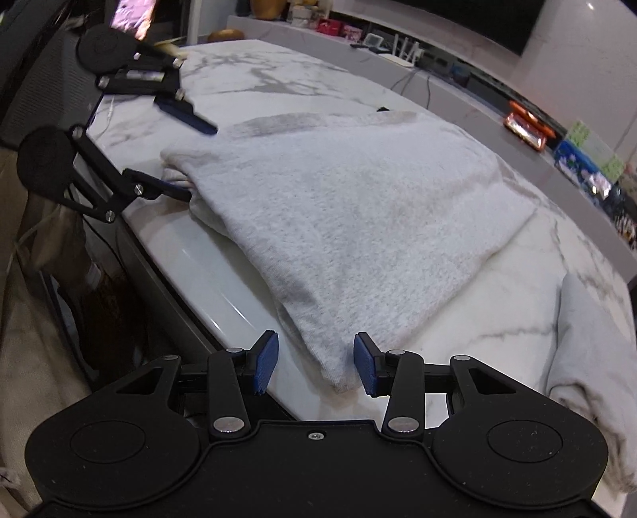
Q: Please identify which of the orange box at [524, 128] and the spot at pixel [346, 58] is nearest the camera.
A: The orange box at [524, 128]
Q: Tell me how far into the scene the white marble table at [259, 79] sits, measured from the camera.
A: Approx. 0.433 metres
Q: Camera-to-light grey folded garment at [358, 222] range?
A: Approx. 0.228 metres
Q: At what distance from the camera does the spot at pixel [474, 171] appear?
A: Approx. 0.357 metres
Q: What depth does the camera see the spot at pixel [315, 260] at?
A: Approx. 0.192 metres
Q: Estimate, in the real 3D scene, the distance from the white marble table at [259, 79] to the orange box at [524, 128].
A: Approx. 1.316 metres
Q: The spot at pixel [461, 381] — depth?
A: Approx. 0.073 metres
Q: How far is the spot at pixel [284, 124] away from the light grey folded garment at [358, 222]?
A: Approx. 0.163 metres
